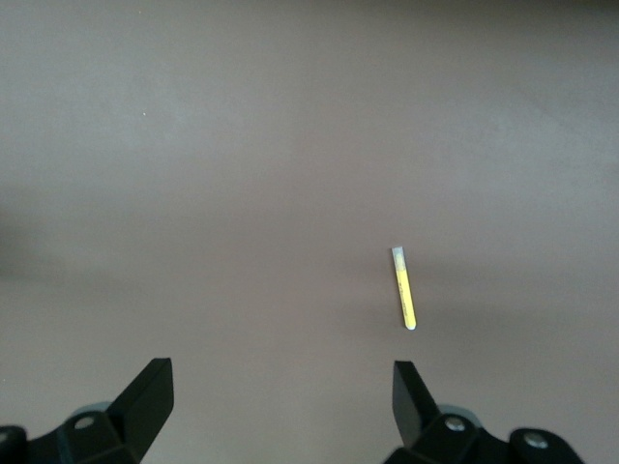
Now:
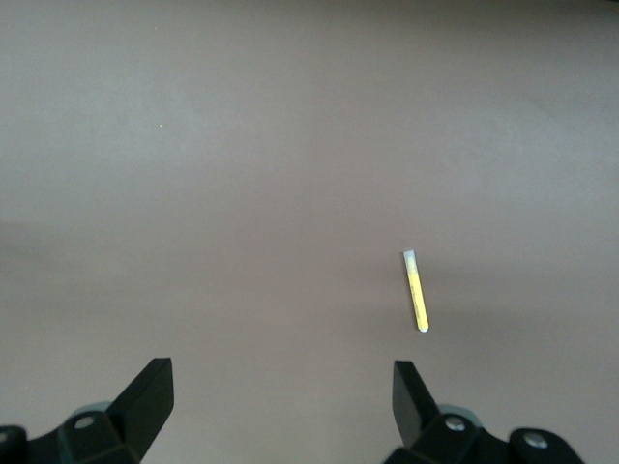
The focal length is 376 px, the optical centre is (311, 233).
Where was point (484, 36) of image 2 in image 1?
[478, 28]
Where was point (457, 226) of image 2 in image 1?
[447, 223]
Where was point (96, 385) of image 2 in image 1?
[76, 378]
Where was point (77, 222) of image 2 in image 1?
[58, 212]
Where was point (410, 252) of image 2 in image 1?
[399, 249]
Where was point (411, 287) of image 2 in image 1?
[399, 284]
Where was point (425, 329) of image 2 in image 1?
[412, 326]
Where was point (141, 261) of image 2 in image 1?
[123, 253]
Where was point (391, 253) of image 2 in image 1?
[379, 249]
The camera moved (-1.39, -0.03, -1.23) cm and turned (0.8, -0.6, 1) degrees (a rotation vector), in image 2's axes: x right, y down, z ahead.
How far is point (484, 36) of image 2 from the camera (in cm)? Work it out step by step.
Same point in image 1: (478, 28)
Lens distortion: small
With the camera's turn undone = (478, 28) rotated by (-0.8, 0.6, -1) degrees = (478, 31)
Shift in x = 478 - 484 = -6 px, too small to triangulate
Estimated depth ≈ 53.1 cm
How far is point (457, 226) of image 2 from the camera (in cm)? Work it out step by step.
Same point in image 1: (447, 223)
Lens distortion: small
With the camera's turn undone = (447, 223) rotated by (-0.8, 0.6, -1) degrees = (451, 226)
Shift in x = 451 - 457 = -6 px, too small to triangulate
Estimated depth ≈ 56.9 cm
